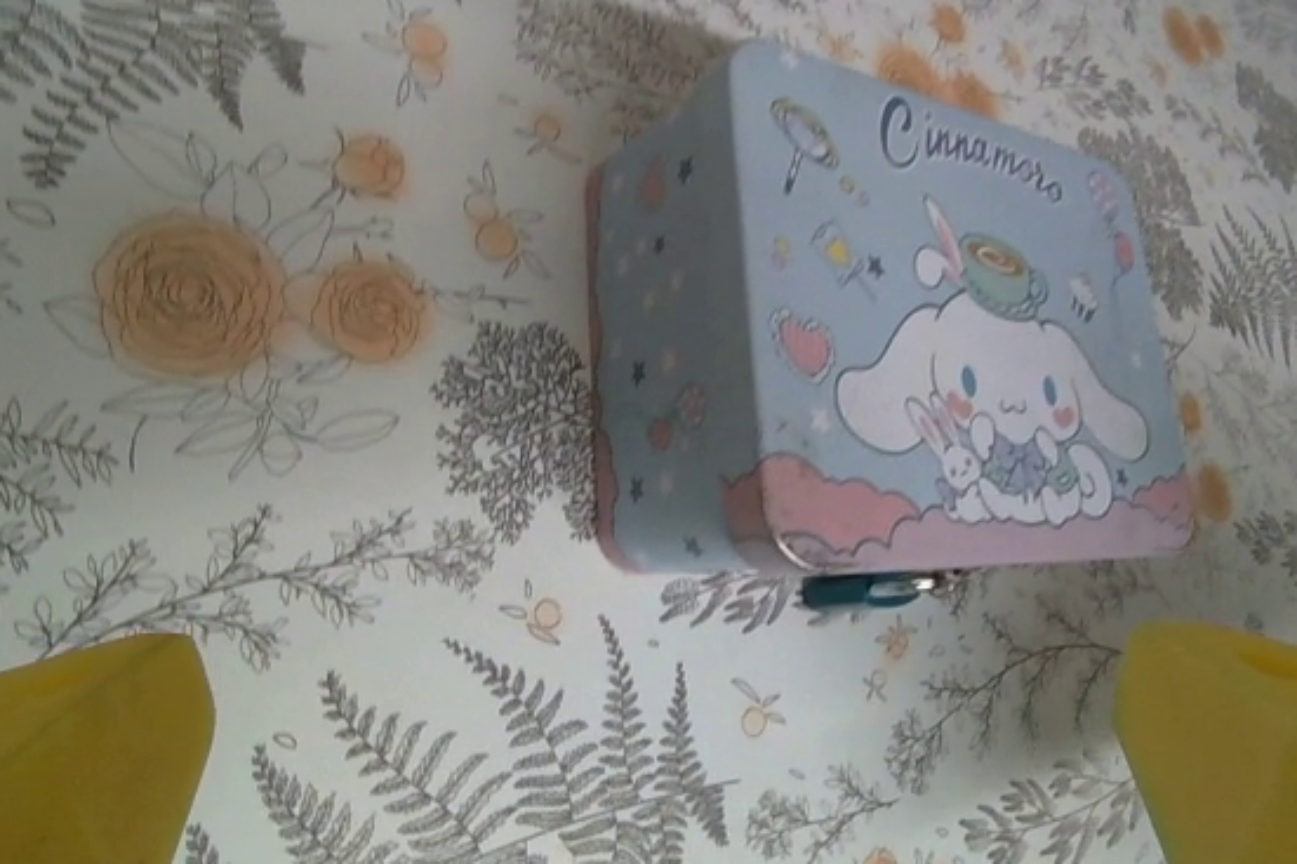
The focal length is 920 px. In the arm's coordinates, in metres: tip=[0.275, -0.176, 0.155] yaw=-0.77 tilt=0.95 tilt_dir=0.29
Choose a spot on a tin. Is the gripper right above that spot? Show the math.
Tin: at (898, 309)
Going straight down, the gripper lands at: (311, 667)
Error right in the picture ≈ 0.114 m
Error up in the picture ≈ 0.082 m
Picture right, in the arm's axes = (cos(yaw), sin(yaw)) = (cos(-0.77), sin(-0.77)) = (0.718, -0.696)
Picture up, in the arm's axes = (-sin(yaw), cos(yaw)) = (0.696, 0.718)
Move = error right × picture right + error up × picture up = 0.114 × (0.718, -0.696) + 0.082 × (0.696, 0.718) = (0.139, -0.020) m
Goal = tip + move = (0.275, -0.176) + (0.139, -0.020) = (0.414, -0.196) m
Length of the move = √(0.139² + (-0.020)²) = 0.140 m
Lined up (within 0.02 m)? 0.140 ≥ 0.02, so no
